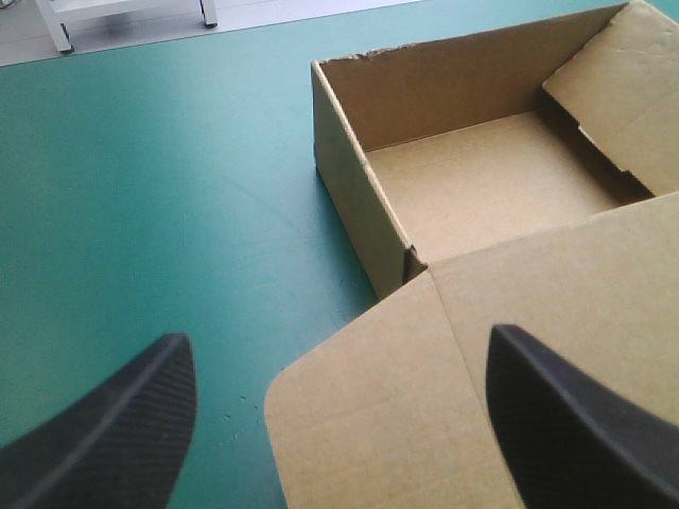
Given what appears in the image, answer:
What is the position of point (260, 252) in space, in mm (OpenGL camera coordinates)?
(-57, -19, -402)

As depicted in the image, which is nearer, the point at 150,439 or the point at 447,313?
the point at 150,439

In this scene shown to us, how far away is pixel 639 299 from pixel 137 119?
0.44 metres

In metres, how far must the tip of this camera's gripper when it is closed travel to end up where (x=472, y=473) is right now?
0.14

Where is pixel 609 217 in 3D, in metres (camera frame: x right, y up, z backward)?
(0.151, 0.006, -0.293)

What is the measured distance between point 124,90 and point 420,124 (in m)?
0.30

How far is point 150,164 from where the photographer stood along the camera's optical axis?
1.536 feet

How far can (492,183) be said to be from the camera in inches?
17.23

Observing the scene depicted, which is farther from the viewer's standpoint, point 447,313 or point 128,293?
point 128,293

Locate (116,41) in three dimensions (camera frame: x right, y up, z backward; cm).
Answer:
(-70.5, 60.3, -170.4)

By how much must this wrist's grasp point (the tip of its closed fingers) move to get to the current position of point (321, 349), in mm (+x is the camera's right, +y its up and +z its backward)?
(-8, -27, -133)

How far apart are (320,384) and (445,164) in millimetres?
265

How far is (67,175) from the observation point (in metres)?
0.46

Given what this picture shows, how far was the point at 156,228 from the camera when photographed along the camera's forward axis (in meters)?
0.42

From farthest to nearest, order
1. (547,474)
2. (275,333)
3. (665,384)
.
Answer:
(275,333), (665,384), (547,474)

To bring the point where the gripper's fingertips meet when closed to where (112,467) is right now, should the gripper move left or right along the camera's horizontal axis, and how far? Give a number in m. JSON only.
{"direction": "left", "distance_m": 0.035}

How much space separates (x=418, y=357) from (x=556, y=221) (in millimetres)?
217

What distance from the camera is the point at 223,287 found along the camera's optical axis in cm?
38.3

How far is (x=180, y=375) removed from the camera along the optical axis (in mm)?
110

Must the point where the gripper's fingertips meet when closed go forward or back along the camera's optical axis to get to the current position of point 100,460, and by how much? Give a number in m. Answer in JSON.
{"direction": "back", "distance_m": 0.043}

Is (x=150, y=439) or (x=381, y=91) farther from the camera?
(x=381, y=91)

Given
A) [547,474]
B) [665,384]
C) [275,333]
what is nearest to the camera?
[547,474]

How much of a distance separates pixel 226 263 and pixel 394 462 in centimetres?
21.2

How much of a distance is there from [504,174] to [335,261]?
6.57 inches

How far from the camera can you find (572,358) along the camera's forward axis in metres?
0.26

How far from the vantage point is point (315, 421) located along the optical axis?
0.24 metres

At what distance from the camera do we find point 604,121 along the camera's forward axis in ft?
1.38
